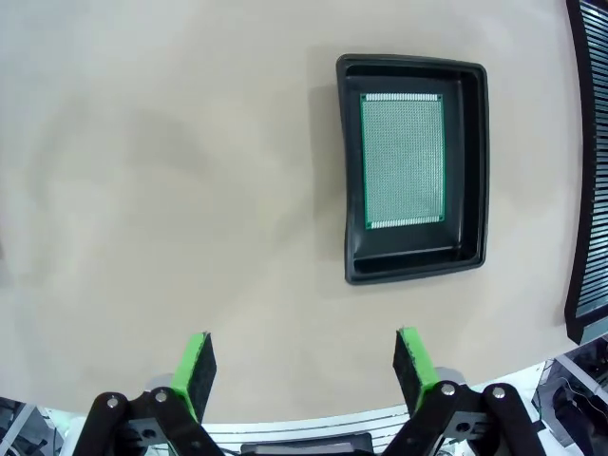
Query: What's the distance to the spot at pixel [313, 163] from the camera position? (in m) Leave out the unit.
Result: 0.290
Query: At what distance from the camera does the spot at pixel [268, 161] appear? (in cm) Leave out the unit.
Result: 28.6
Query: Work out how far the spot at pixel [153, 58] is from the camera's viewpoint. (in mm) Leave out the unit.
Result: 251
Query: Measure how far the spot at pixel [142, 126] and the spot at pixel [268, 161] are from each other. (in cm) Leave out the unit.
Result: 11.7
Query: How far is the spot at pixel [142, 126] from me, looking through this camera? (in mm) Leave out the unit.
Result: 266
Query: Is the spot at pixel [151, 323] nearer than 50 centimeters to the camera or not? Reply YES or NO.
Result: YES
